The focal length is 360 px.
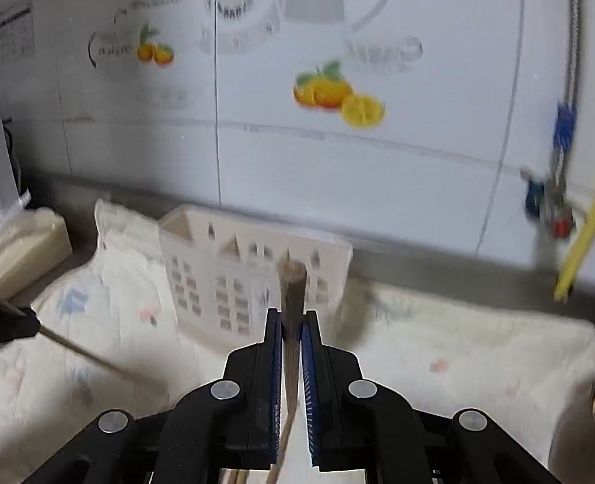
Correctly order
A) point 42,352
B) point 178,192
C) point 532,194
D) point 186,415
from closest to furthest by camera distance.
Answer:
point 186,415, point 532,194, point 42,352, point 178,192

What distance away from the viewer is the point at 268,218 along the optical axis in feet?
1.499

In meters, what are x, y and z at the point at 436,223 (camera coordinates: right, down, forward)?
(0.157, -0.020, 0.385)

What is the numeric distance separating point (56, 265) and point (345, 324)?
489mm

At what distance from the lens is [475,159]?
1.099 ft

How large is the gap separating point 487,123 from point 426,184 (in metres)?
0.096

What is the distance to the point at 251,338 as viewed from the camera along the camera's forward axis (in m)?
0.359

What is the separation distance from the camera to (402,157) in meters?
0.363

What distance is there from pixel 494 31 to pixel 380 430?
0.356 m

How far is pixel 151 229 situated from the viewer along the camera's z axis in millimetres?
467

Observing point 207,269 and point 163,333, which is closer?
point 207,269

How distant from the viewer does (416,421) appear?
0.067 metres

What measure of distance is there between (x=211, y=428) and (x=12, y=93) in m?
0.804

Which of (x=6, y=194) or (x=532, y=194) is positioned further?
(x=6, y=194)

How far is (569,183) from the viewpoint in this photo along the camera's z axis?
11.93 inches

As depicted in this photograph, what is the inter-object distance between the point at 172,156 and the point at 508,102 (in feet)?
1.373

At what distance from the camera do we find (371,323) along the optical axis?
42.0cm

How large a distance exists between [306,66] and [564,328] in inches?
16.99

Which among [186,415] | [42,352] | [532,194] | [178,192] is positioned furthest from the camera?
[178,192]

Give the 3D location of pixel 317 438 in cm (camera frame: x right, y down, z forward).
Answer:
(0.5, 4.2, 6.9)

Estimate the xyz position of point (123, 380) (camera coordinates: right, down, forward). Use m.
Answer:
(-0.192, 0.155, 0.345)

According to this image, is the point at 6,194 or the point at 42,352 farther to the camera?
the point at 6,194

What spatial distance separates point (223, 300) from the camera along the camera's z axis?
13.62 inches
